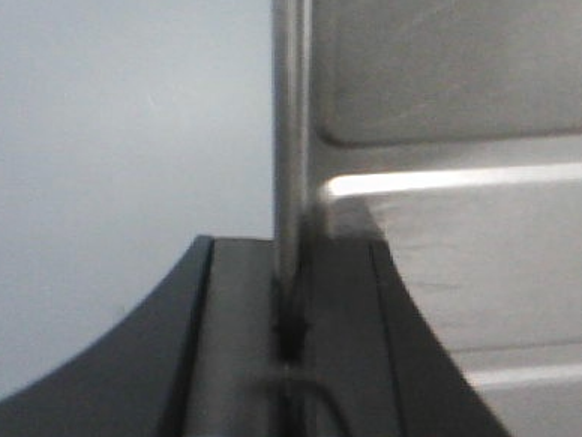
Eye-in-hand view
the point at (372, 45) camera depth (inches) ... 4.8
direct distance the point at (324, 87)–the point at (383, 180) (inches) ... 0.8
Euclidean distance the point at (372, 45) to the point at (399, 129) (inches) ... 0.7
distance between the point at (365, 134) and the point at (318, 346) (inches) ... 1.9
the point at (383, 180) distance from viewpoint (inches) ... 5.3
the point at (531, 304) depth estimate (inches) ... 6.1
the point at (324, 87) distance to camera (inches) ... 4.9
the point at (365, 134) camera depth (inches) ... 5.1
